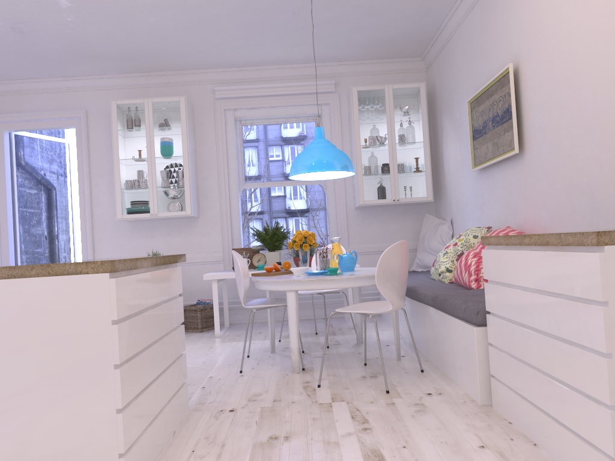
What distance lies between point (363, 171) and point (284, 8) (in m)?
1.90

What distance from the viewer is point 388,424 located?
2461mm

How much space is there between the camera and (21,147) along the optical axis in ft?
21.4

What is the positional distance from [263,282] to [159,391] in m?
1.42

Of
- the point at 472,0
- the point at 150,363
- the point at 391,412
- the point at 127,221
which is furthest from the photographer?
the point at 127,221

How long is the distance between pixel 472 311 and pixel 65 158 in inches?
242

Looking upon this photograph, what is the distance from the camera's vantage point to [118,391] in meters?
1.87

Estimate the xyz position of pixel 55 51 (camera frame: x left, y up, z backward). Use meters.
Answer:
(2.53, 1.79, -5.34)

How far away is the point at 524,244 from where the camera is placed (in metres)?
2.13

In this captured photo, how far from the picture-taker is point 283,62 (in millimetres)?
6059

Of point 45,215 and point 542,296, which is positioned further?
point 45,215

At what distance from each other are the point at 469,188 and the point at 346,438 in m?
3.21

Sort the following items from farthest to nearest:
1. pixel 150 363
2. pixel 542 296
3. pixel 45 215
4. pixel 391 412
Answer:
pixel 45 215, pixel 391 412, pixel 150 363, pixel 542 296

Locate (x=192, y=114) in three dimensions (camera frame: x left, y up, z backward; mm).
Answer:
(1318, 1331, -6102)

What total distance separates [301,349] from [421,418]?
177 cm

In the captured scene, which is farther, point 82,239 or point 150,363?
point 82,239

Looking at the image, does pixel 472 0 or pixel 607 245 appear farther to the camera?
pixel 472 0

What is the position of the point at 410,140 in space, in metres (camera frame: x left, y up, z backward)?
(-1.12, 0.98, -5.80)

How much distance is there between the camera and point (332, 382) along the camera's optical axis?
3.27 meters

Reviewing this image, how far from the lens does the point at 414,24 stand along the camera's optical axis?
5.19 metres

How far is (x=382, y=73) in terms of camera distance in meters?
6.21

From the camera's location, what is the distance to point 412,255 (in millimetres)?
6168

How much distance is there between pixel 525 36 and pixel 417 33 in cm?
202
